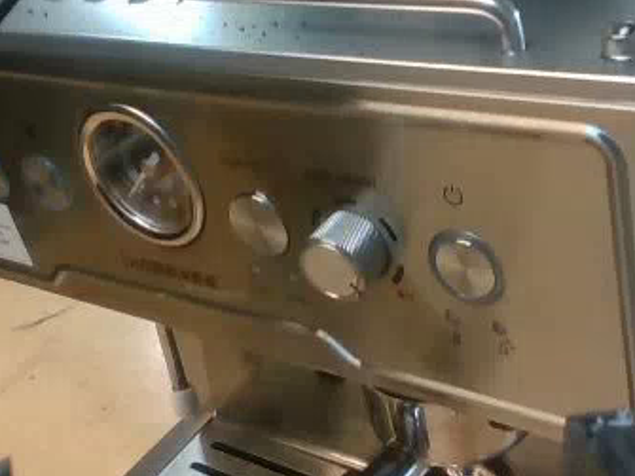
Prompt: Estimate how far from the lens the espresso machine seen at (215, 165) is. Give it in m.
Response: 0.300

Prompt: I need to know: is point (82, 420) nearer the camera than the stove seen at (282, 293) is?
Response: stove not visible

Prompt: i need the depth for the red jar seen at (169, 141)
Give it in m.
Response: red jar not visible

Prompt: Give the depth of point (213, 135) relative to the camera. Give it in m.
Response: 0.294

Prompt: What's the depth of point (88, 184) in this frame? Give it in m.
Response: 0.339

